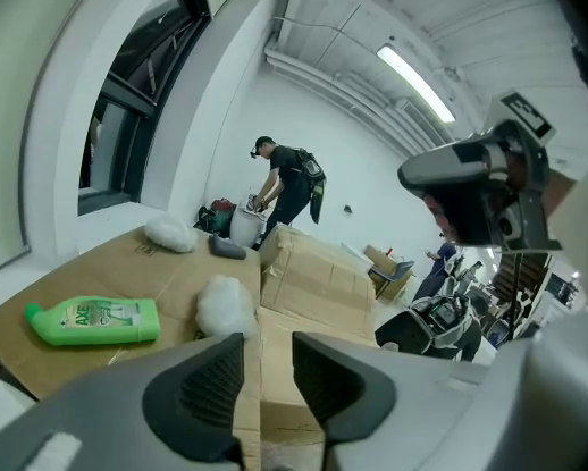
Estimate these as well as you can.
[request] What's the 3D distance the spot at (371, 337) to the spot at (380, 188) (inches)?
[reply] 121.9 in.
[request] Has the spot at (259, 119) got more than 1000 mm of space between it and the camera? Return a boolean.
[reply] True
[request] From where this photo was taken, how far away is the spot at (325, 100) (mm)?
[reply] 2421 mm.
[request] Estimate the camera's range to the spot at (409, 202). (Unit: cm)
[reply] 343.3 cm.
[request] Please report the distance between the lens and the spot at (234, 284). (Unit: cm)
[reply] 35.6 cm.
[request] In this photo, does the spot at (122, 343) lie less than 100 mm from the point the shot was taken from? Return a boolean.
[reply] False
